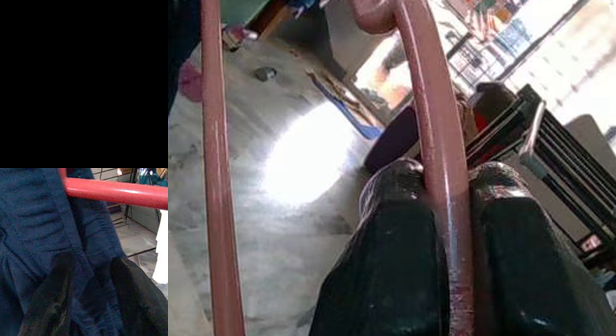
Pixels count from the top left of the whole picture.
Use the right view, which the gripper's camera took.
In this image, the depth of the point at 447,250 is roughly 8 centimeters.
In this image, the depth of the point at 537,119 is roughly 116 centimeters.
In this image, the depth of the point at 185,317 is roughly 112 centimeters.
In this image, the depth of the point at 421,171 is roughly 9 centimeters.
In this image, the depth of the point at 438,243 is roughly 7 centimeters.
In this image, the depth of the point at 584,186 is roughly 99 centimeters.
